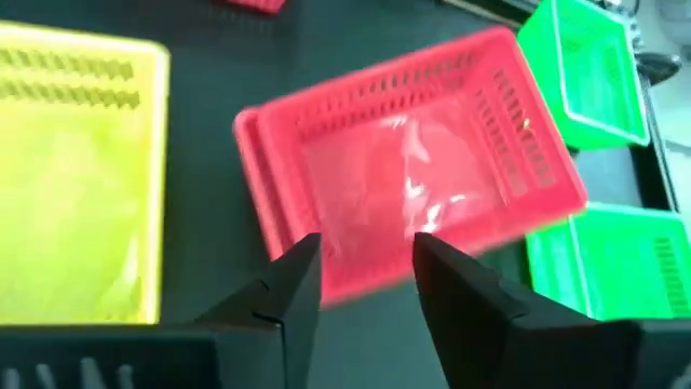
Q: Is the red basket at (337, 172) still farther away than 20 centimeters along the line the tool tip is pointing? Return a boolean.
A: false
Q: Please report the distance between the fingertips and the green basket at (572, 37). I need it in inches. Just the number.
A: 16.2
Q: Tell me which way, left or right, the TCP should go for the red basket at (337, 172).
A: left
